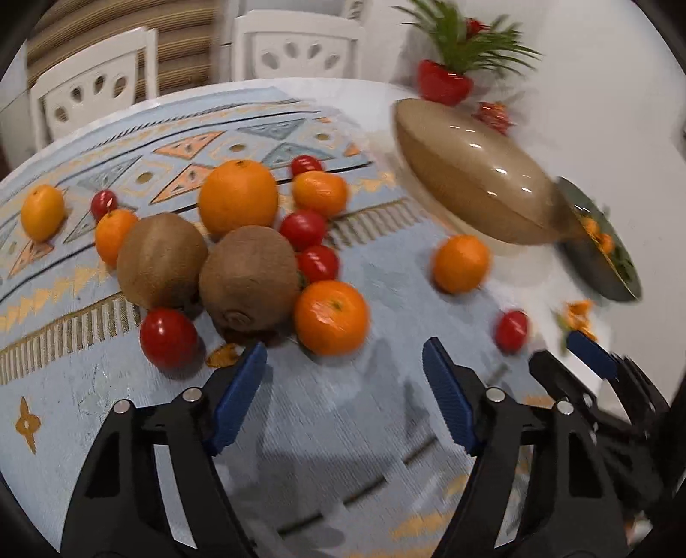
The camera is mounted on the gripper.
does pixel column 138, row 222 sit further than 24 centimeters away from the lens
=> no
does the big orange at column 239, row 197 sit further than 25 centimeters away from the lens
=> no
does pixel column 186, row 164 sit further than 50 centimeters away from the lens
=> no
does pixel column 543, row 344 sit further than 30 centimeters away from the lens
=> no
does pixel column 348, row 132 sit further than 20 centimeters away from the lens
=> yes
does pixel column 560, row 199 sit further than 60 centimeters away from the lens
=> no
